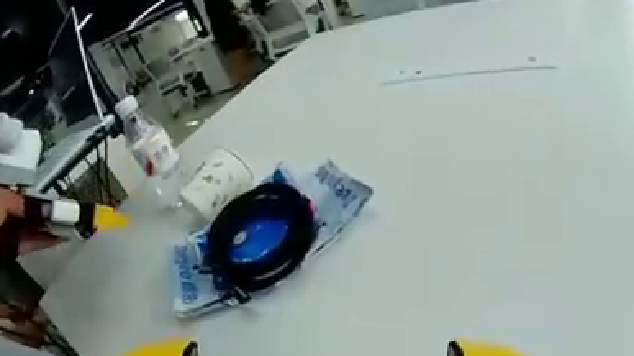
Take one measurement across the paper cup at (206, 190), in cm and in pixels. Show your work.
Real size ≈ 8.7 cm
Opposite edges: (187, 207), (242, 161)
Size in the image = sqrt((242 - 187)^2 + (207 - 161)^2) = 72 px
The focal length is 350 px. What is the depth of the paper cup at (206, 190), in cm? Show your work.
Distance from the camera = focal length * real size / size in the image = 350 * 8.7 / 72 = 42.3 cm
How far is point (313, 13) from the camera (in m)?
3.122
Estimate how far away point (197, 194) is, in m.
0.393
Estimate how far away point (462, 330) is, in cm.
19.6
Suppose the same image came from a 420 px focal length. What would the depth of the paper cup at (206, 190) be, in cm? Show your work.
Distance from the camera = focal length * real size / size in the image = 420 * 8.7 / 72 = 50.7 cm
